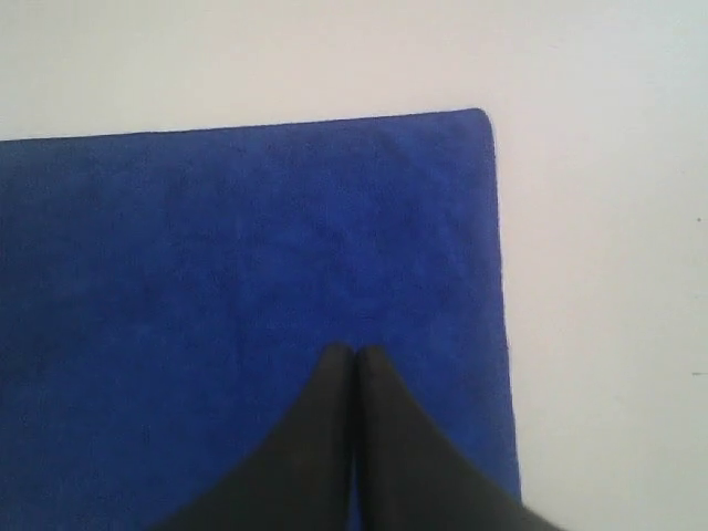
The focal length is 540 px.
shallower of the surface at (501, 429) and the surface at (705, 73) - the surface at (501, 429)
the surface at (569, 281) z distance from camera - 300 mm
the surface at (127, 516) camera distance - 265 mm
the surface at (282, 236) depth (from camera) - 300 mm
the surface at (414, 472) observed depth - 71 mm
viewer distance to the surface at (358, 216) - 301 mm
